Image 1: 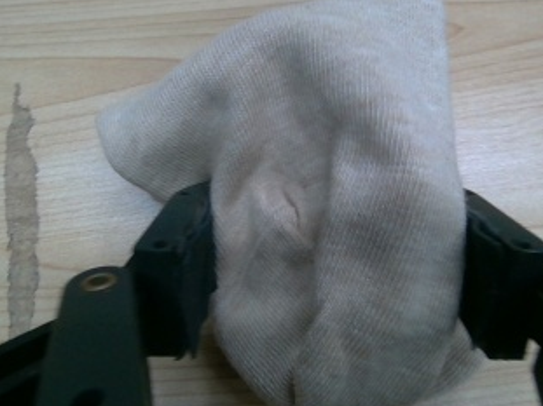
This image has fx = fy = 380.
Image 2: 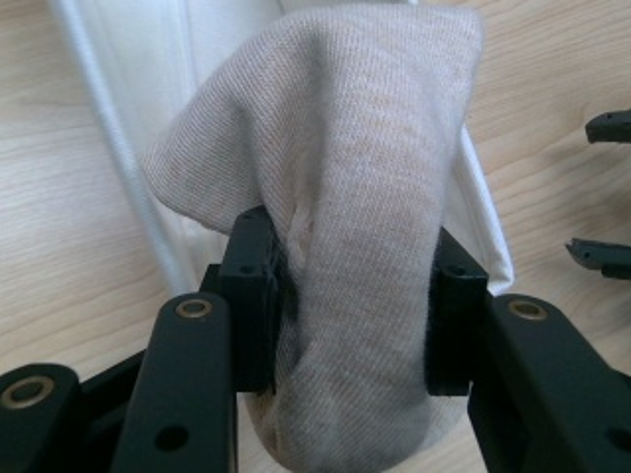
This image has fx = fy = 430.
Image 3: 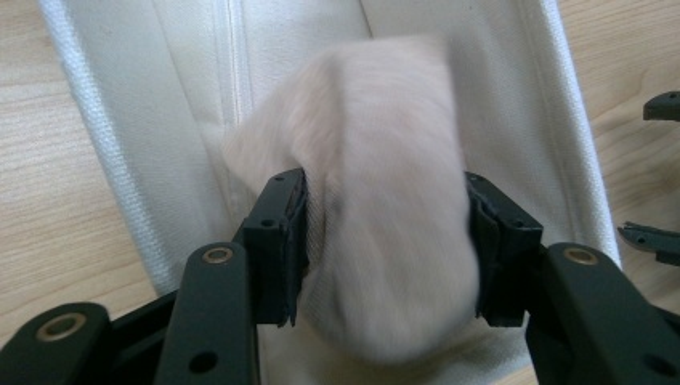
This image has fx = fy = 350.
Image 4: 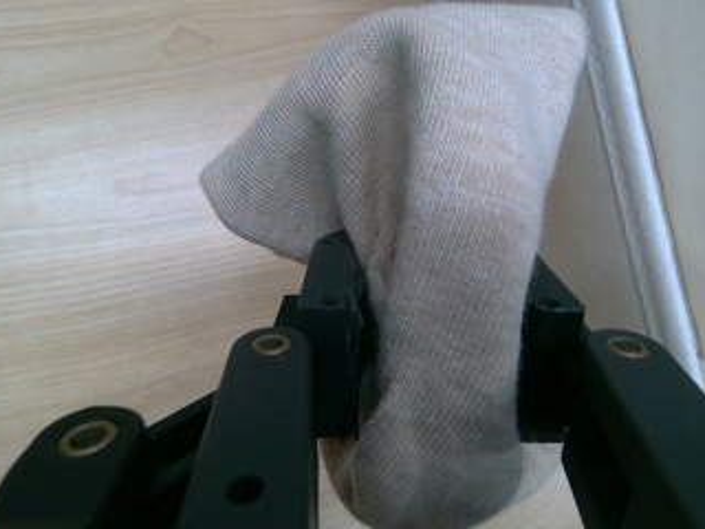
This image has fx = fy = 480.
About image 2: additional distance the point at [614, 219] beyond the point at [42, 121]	11.7 centimetres
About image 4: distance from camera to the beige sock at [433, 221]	7.8 centimetres
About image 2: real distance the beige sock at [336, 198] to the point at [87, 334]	16.9 centimetres
